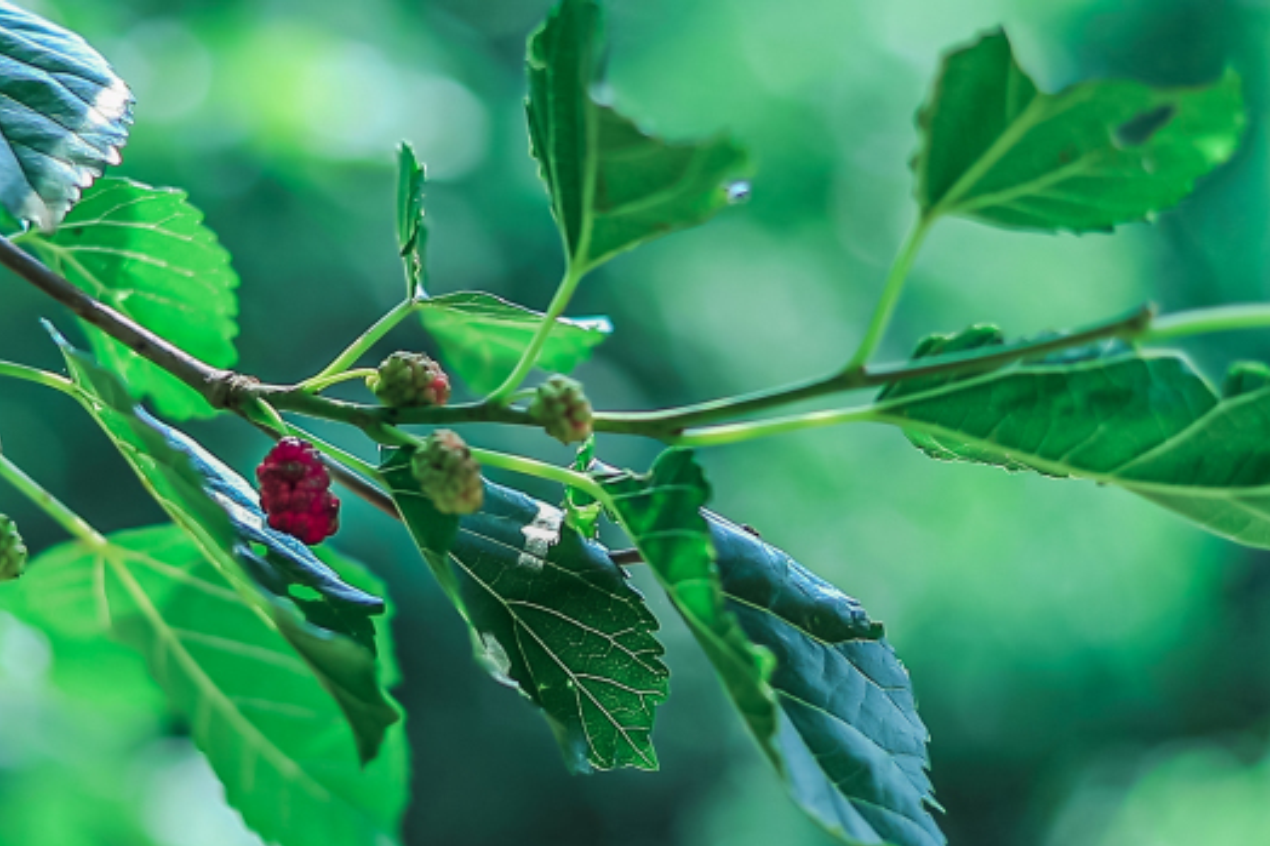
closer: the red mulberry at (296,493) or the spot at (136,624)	the red mulberry at (296,493)
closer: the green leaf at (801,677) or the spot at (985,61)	the spot at (985,61)
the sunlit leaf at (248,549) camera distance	230 mm
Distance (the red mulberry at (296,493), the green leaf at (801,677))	78 mm
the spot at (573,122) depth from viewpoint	227 mm
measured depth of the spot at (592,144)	224 mm
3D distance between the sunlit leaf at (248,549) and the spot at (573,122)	70 mm
